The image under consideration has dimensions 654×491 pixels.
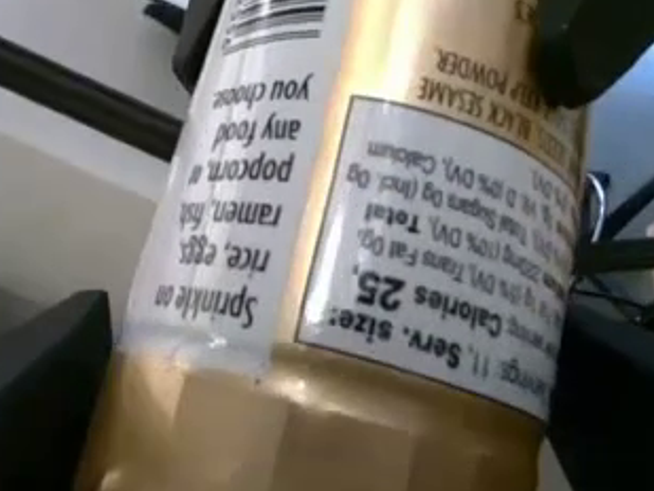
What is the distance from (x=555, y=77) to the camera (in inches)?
3.38

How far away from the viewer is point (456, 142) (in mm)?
77

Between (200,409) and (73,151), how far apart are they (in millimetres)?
2757

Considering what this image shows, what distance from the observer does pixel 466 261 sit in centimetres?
7.5

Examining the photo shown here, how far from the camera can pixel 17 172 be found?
8.871 ft

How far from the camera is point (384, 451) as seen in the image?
69mm

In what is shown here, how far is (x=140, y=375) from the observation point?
0.246ft

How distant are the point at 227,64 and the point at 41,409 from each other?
0.158 feet

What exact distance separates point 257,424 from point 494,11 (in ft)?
0.180

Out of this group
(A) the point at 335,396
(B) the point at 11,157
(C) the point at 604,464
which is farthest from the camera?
(B) the point at 11,157

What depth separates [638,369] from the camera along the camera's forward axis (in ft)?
0.273

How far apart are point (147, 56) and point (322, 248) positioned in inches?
112.85

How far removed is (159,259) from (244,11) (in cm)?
3.5

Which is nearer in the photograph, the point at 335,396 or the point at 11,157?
the point at 335,396

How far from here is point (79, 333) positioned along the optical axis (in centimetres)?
9.0

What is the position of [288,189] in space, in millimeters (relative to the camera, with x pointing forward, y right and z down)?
(75, -4, -6)

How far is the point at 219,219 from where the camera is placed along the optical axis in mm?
77

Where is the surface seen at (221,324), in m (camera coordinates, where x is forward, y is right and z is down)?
(0.073, -0.011, 0.008)

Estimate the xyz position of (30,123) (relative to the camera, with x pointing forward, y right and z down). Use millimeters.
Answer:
(2604, -1183, -484)

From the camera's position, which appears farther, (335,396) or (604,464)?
(604,464)

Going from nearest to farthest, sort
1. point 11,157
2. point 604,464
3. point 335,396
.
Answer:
point 335,396 → point 604,464 → point 11,157

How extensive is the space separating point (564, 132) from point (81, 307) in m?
0.069
